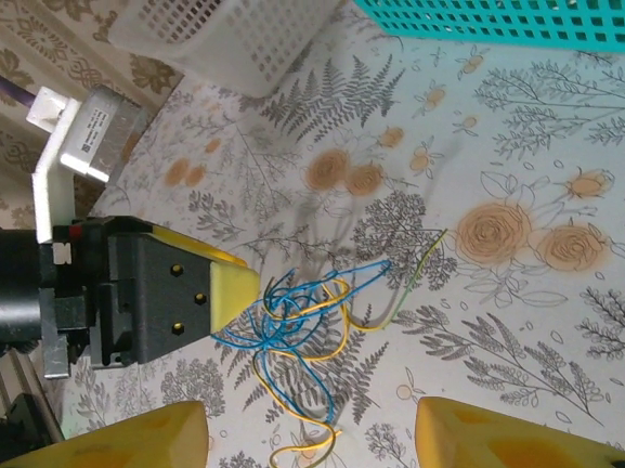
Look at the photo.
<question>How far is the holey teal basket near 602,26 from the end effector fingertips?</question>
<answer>The gap is 26.6 cm.</answer>
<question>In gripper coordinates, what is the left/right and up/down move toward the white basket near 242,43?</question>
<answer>The in-plane displacement from the gripper axis to the white basket near 242,43 amounts to 5.6 cm to the left and 8.8 cm up.</answer>
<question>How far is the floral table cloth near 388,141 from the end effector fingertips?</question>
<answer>The gap is 26.7 cm.</answer>
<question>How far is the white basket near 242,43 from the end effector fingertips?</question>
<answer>The gap is 36.8 cm.</answer>
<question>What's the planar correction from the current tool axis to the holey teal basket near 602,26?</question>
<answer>It's 16.2 cm to the right and 9.0 cm up.</answer>
